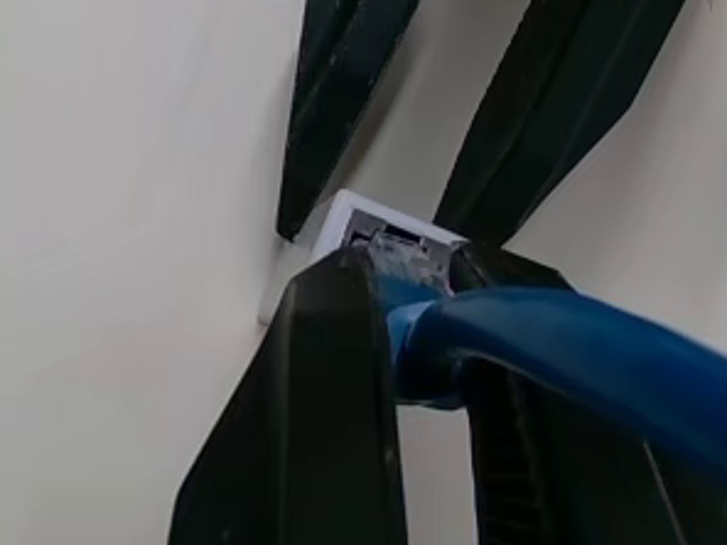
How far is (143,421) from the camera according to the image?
0.497ft

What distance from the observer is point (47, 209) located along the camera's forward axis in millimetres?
151

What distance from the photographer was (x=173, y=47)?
0.157 metres

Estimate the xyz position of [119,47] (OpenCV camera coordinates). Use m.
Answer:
(-0.040, -0.037, 0.155)

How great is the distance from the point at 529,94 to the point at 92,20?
0.235 ft

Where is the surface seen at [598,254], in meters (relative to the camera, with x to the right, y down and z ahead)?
(0.040, -0.003, 0.169)

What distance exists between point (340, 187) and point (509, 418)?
92mm

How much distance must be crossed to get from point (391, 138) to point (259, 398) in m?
0.096

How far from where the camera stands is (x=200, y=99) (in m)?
0.157

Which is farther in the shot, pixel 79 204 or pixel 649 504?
pixel 79 204

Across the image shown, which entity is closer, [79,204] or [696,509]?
[696,509]

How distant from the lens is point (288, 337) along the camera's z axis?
7.6 centimetres

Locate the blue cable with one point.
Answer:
(698,423)

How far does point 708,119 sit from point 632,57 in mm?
51

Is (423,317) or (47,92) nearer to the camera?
(423,317)

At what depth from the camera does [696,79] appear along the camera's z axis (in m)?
0.176

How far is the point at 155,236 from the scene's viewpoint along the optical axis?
0.505 ft

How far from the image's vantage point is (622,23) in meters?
0.130
